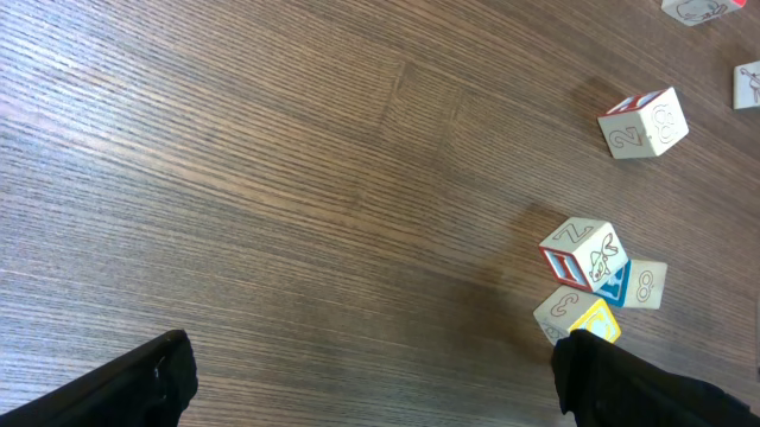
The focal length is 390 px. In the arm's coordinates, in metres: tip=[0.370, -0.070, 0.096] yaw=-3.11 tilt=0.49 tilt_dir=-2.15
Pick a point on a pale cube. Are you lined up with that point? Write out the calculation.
Pale cube: at (742, 87)
Spot straight below the gripper: (318, 267)
Error right in the picture ≈ 0.297 m
Error up in the picture ≈ 0.115 m
Picture right, in the arm's axes = (cos(yaw), sin(yaw)) = (cos(-3.11), sin(-3.11)) = (-1.000, -0.032)
Picture up, in the arm's axes = (-sin(yaw), cos(yaw)) = (0.032, -1.000)
Move = error right × picture right + error up × picture up = 0.297 × (-1.000, -0.032) + 0.115 × (0.032, -1.000) = (-0.293, -0.125) m
Goal = tip + move = (0.370, -0.070) + (-0.293, -0.125) = (0.077, -0.195) m
Length of the move = √((-0.293)² + (-0.125)²) = 0.319 m
Lined up (within 0.02 m)? 0.319 ≥ 0.02, so no
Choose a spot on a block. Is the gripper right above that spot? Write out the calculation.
Block: at (582, 248)
Spot straight below the gripper: (318, 267)
Error right in the picture ≈ 0.140 m
Error up in the picture ≈ 0.010 m
Picture right, in the arm's axes = (cos(yaw), sin(yaw)) = (cos(-3.11), sin(-3.11)) = (-1.000, -0.032)
Picture up, in the arm's axes = (-sin(yaw), cos(yaw)) = (0.032, -1.000)
Move = error right × picture right + error up × picture up = 0.140 × (-1.000, -0.032) + 0.010 × (0.032, -1.000) = (-0.140, -0.014) m
Goal = tip + move = (0.370, -0.070) + (-0.140, -0.014) = (0.230, -0.084) m
Length of the move = √((-0.140)² + (-0.014)²) = 0.141 m
Lined up (within 0.02 m)? 0.141 ≥ 0.02, so no
